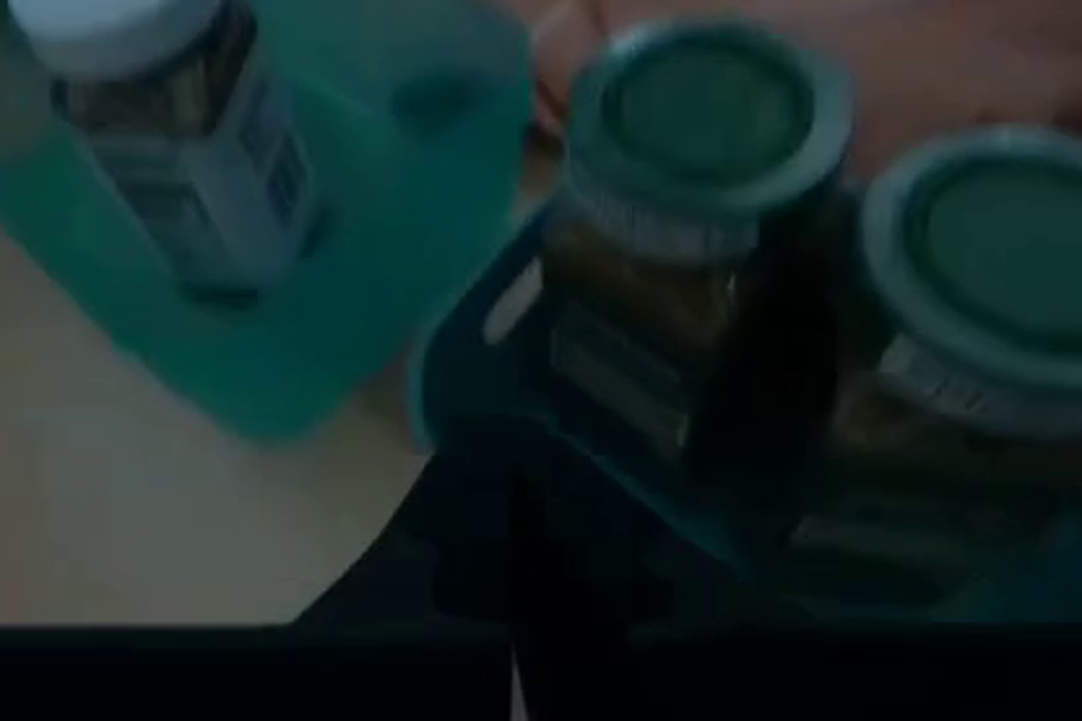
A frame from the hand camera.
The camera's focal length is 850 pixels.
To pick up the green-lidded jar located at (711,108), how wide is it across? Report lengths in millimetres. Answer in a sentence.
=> That'd be about 36 millimeters.
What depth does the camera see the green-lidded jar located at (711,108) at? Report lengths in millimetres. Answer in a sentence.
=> I'd estimate 132 millimeters.
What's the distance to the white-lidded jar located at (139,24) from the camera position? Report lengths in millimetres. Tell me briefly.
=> Somewhere near 172 millimeters.
